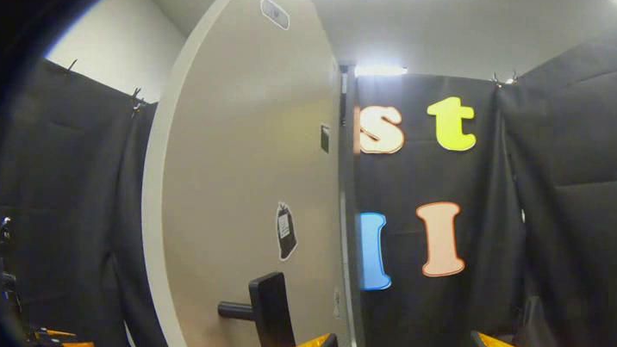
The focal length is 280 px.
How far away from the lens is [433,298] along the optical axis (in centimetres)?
82.2

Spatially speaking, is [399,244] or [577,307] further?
[399,244]

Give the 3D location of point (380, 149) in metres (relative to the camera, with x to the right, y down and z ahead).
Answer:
(0.265, -0.106, 1.013)

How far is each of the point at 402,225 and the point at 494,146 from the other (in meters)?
0.508

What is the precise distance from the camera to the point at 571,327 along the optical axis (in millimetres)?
376

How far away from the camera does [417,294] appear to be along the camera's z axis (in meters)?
0.842

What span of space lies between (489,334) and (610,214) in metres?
0.676

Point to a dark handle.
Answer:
(269, 310)

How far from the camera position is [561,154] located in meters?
0.548

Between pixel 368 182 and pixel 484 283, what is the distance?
2.013 ft

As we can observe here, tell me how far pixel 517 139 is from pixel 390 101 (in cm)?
52.7

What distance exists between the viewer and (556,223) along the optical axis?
54.0 cm

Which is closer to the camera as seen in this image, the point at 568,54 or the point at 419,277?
the point at 568,54

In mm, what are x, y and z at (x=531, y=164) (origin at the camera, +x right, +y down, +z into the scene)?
(708, -70, 688)

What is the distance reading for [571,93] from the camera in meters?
0.506

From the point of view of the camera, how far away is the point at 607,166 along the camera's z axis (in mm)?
370

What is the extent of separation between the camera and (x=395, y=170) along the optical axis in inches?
38.60

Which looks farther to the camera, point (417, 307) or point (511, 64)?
point (511, 64)
